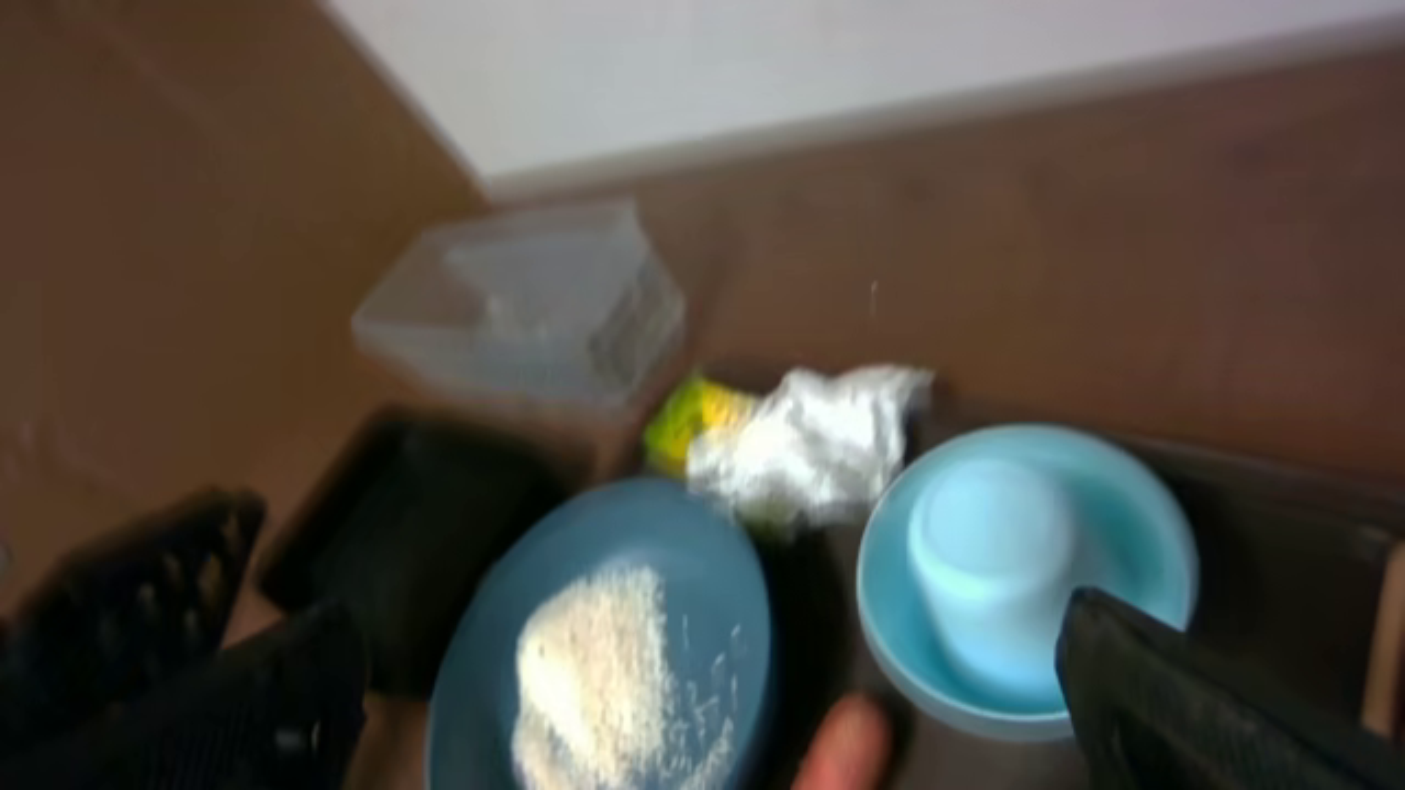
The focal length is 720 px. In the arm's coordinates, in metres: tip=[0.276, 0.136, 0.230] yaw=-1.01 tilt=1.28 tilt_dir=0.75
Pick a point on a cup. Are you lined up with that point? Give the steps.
Cup: at (993, 529)
Where the gripper would land if lowered straight down: below the picture
Error right in the picture ≈ 0.028 m
Error up in the picture ≈ 0.096 m
Picture right, in the arm's axes = (cos(yaw), sin(yaw)) = (cos(-1.01), sin(-1.01)) = (0.532, -0.847)
Picture up, in the arm's axes = (-sin(yaw), cos(yaw)) = (0.847, 0.532)
Move = error right * picture right + error up * picture up = 0.028 * (0.532, -0.847) + 0.096 * (0.847, 0.532) = (0.096, 0.027) m
Target = tip + move = (0.276, 0.136) + (0.096, 0.027) = (0.372, 0.163) m
Length of the move = sqrt(0.096^2 + 0.027^2) = 0.100 m
Lined up (within 0.02 m)? 0.100 >= 0.02, so no
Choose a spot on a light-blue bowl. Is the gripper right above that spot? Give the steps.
Light-blue bowl: at (1129, 514)
Where the gripper would land if lowered straight down: below the picture
Error right in the picture ≈ 0.072 m
Error up in the picture ≈ 0.115 m
Picture right, in the arm's axes = (cos(yaw), sin(yaw)) = (cos(-1.01), sin(-1.01)) = (0.532, -0.847)
Picture up, in the arm's axes = (-sin(yaw), cos(yaw)) = (0.847, 0.532)
Move = error right * picture right + error up * picture up = 0.072 * (0.532, -0.847) + 0.115 * (0.847, 0.532) = (0.136, 0.000) m
Target = tip + move = (0.276, 0.136) + (0.136, 0.000) = (0.412, 0.136) m
Length of the move = sqrt(0.136^2 + 0.000^2) = 0.136 m
Lined up (within 0.02 m)? 0.136 >= 0.02, so no
